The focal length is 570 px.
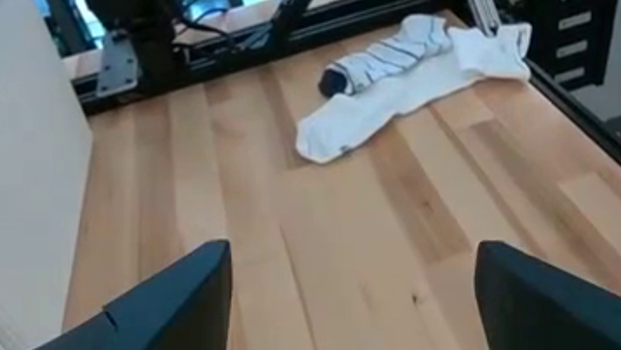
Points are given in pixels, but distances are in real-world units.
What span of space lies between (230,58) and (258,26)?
6.3 centimetres

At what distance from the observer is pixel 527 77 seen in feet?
1.822

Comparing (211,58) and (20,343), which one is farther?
(211,58)

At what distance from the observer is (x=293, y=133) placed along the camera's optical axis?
57.2cm

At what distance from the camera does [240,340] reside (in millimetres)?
398

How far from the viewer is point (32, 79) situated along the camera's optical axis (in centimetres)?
47.8

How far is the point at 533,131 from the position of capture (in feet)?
1.652

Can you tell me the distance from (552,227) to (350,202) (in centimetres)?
15.9

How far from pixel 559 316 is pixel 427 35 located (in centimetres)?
58.6

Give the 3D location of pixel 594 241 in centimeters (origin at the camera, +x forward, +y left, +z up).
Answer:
(40.3, -20.3, -4.7)

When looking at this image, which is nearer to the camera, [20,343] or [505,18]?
[20,343]

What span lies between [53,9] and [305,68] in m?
1.524

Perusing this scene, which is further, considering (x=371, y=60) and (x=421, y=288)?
(x=371, y=60)

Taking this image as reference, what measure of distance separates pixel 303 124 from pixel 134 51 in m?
0.246

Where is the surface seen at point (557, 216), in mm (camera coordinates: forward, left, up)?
(426, -186, -32)

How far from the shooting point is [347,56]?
66.6 cm

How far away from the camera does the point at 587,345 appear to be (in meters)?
0.072

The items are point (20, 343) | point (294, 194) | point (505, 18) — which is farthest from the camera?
point (505, 18)

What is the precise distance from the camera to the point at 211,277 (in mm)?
88

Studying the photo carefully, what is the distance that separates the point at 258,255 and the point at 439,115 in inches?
8.84

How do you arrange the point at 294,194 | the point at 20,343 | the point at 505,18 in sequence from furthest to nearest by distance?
1. the point at 505,18
2. the point at 294,194
3. the point at 20,343

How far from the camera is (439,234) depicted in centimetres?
43.7

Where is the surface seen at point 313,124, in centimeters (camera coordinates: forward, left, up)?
(54.7, -0.3, 4.9)
